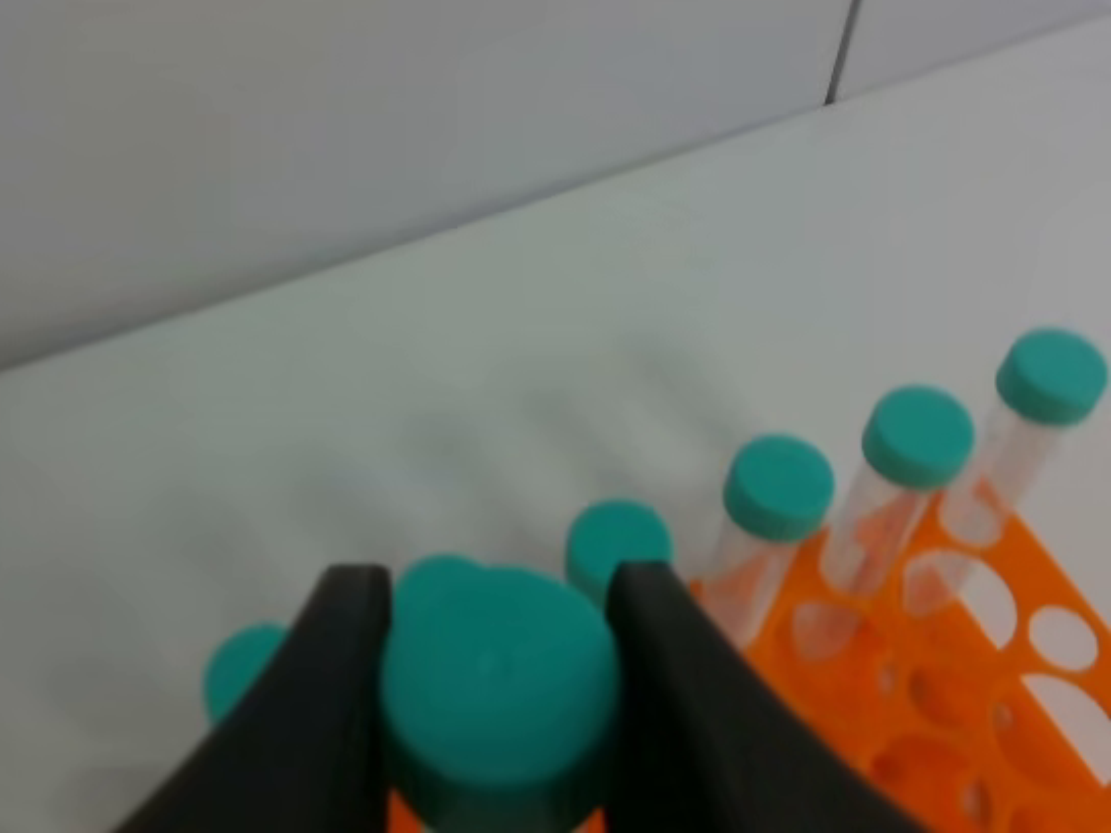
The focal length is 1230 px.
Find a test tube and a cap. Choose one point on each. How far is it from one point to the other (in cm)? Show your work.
Test tube: at (1054, 372), depth ≈ 25.8 cm
Cap: at (918, 435), depth ≈ 26.7 cm
Difference in the image plane ≈ 2.8 cm
Depth difference = 26.7 - 25.8 = 0.9 cm
Distance = sqrt(difference in the image plane^2 + depth difference^2) = sqrt(2.8^2 + 0.9^2) = 2.9 cm
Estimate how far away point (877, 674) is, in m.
0.329
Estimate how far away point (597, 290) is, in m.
0.459
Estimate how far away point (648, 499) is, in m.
0.399
